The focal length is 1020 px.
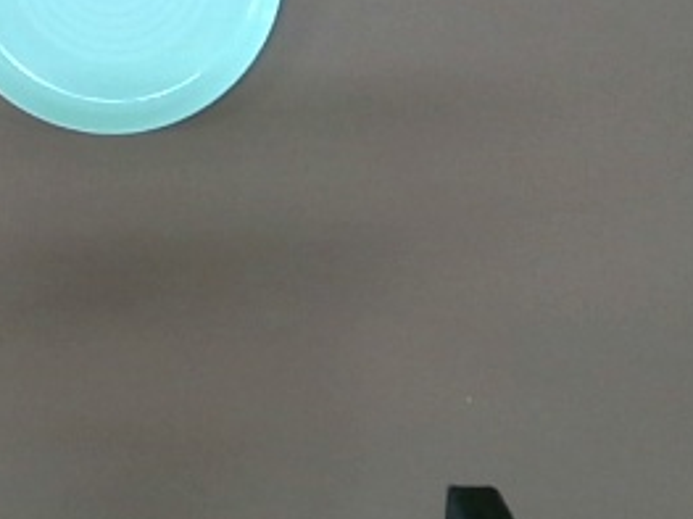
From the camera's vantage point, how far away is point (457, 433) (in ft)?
2.188

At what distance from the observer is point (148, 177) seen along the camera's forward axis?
576 mm

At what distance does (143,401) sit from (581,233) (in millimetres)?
281

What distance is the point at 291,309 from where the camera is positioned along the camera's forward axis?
0.619 metres

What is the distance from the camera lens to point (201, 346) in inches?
24.42

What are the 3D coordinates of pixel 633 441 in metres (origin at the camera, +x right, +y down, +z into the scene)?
(0.177, 0.111, 0.687)

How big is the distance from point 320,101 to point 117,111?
0.114m

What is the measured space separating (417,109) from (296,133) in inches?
2.75

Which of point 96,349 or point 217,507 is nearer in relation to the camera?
point 96,349

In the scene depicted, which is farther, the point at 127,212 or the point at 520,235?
the point at 520,235

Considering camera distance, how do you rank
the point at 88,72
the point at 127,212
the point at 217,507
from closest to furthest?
1. the point at 88,72
2. the point at 127,212
3. the point at 217,507

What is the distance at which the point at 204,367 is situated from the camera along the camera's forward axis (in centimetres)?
62.6

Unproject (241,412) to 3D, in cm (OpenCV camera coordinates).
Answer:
(-6.6, 9.3, 64.1)

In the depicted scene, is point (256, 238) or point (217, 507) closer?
point (256, 238)

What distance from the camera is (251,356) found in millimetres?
627

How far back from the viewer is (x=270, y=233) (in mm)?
599

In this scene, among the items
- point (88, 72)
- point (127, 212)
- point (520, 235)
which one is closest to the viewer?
point (88, 72)

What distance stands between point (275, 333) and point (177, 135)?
136mm

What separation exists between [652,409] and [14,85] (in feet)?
1.431

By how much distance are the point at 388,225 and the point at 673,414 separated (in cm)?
22.4

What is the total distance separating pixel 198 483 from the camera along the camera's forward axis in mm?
656

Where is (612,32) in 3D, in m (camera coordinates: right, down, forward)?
(0.148, -0.128, 0.583)

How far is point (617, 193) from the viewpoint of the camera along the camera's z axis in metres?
0.621
